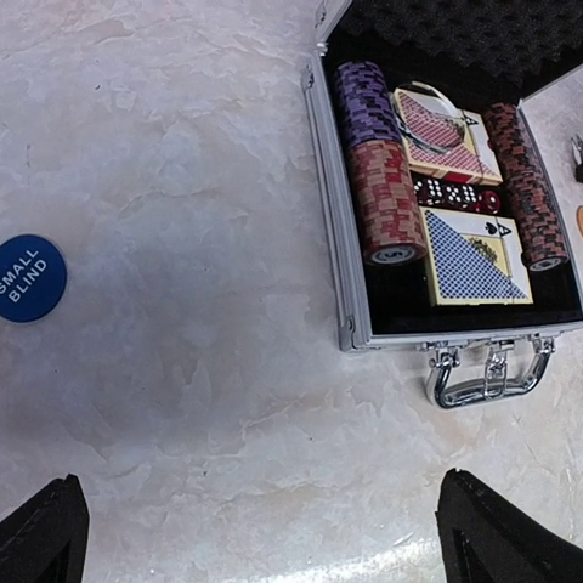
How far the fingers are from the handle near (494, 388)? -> roughly 214 mm
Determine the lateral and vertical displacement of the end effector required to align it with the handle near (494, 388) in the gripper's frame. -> 154 mm right and 75 mm down
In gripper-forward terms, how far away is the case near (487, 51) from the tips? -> roughly 260 mm
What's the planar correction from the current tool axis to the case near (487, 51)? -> 184 mm right and 140 mm up
